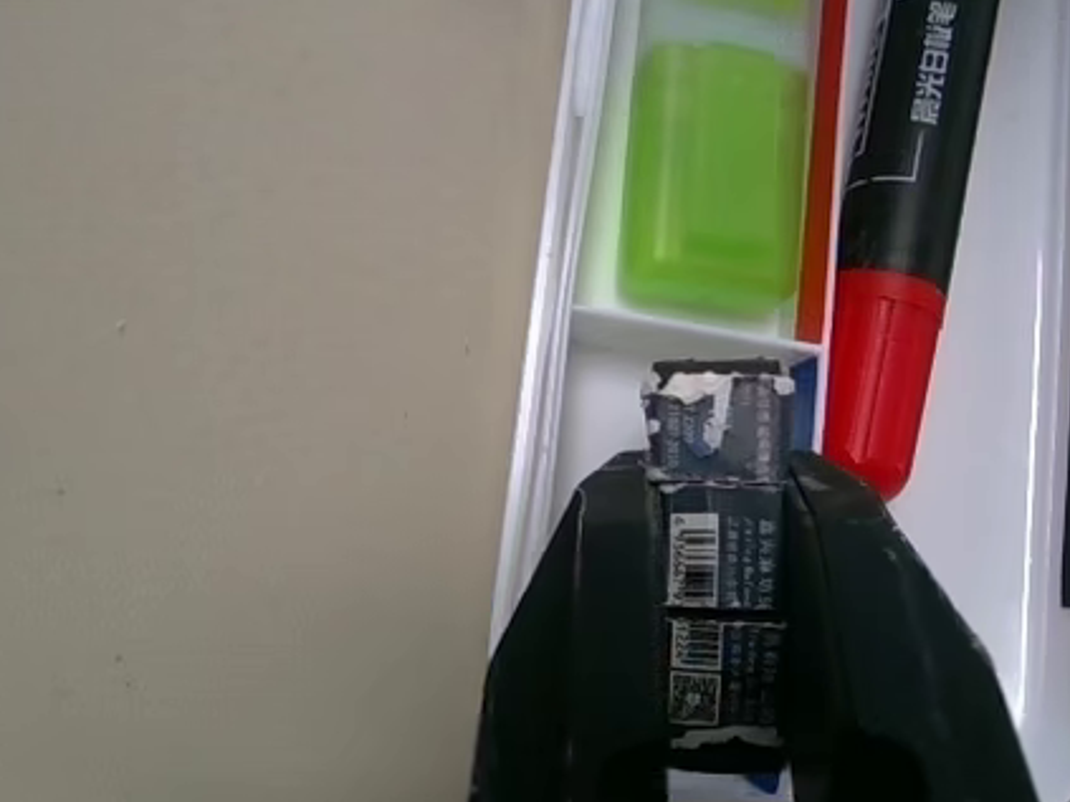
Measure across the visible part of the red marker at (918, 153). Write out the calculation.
Actual size ≈ 1.7 cm
Edge pixels: (856, 142), (970, 163)
Apparent size = √((970 - 856)² + (163 - 142)²) = 116 px
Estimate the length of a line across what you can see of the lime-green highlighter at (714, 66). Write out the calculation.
Actual size ≈ 2.5 cm
Edge pixels: (638, 60), (810, 74)
Apparent size = √((810 - 638)² + (74 - 60)²) = 173 px
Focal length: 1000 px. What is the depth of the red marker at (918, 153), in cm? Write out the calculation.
Depth = focal length · actual size / apparent size = 1000 · 1.7 / 116 = 14.7 cm
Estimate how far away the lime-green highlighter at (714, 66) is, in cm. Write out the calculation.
Depth = focal length · actual size / apparent size = 1000 · 2.5 / 173 = 14.5 cm
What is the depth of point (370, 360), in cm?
13.9
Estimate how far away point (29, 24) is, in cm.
13.4
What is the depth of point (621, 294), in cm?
14.3
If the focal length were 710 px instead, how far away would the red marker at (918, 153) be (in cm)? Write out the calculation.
Depth = focal length · actual size / apparent size = 710 · 1.7 / 116 = 10.4 cm
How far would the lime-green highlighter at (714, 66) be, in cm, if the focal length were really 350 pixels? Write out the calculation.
Depth = focal length · actual size / apparent size = 350 · 2.5 / 173 = 5.1 cm
